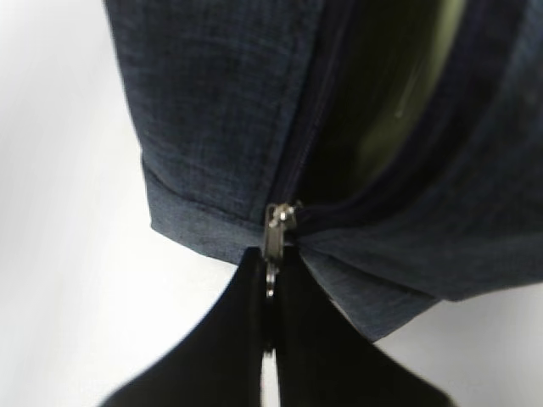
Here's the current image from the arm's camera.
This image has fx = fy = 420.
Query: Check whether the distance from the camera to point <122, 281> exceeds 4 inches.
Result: yes
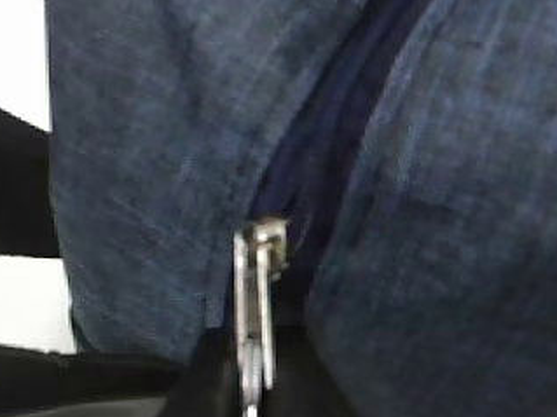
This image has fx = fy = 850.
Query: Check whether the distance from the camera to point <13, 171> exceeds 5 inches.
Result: yes
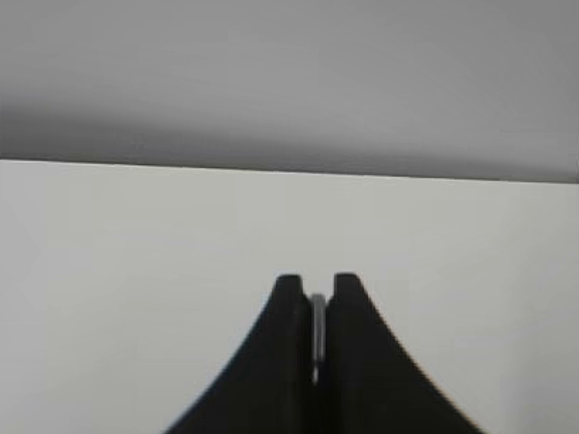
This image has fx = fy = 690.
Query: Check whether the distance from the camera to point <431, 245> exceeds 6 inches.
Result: yes
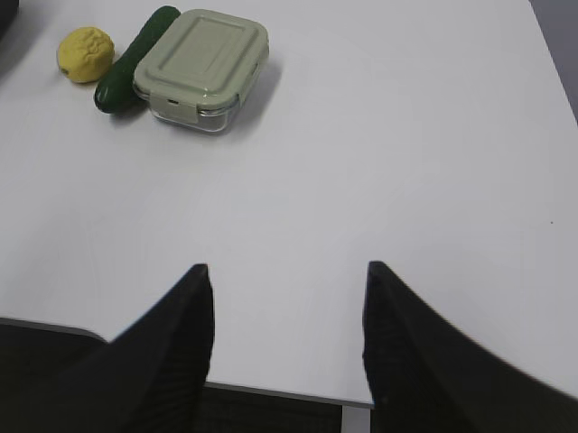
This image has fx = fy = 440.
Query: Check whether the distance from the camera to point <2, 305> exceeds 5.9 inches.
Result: yes
